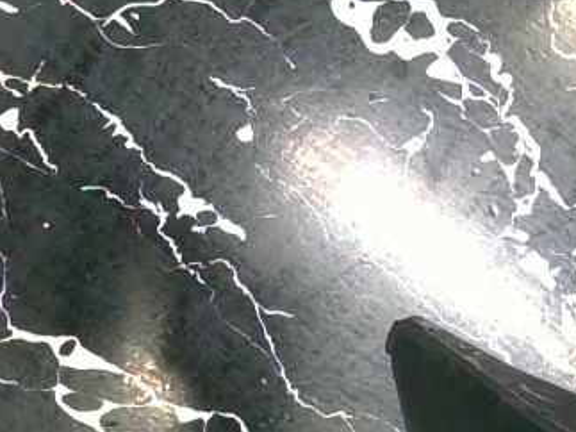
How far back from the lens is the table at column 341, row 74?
Looks like 24.5 centimetres.

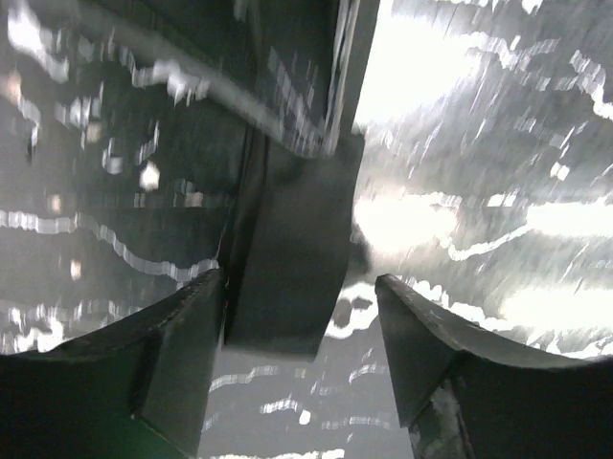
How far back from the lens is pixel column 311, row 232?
Looks like 14.6 centimetres.

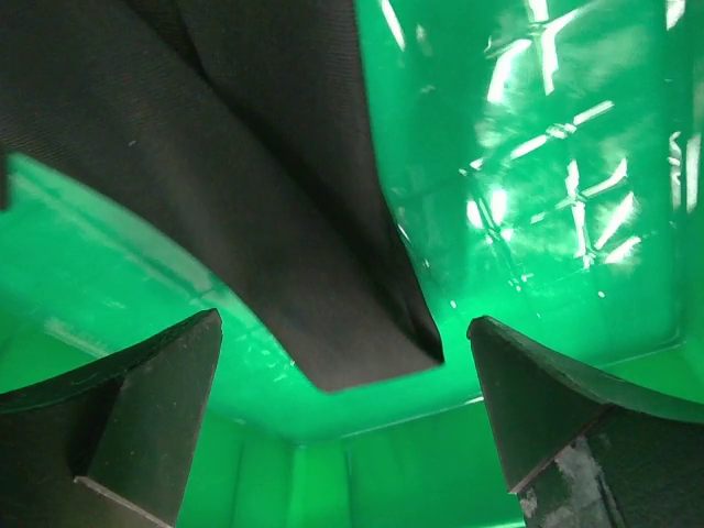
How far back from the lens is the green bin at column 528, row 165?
Looks like 11.7 centimetres.

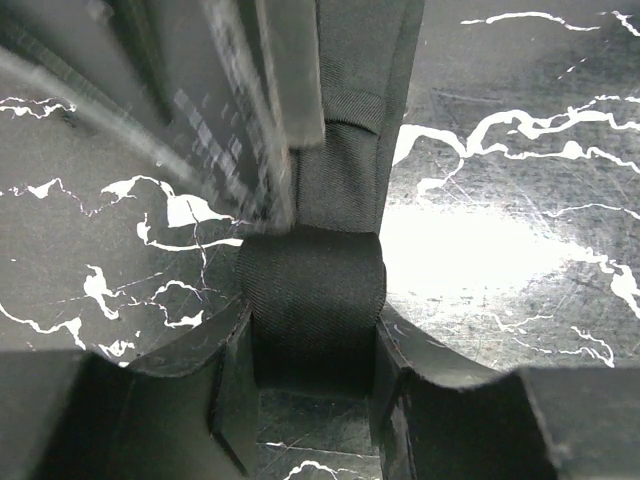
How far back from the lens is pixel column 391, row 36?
Looks like 15.5 centimetres.

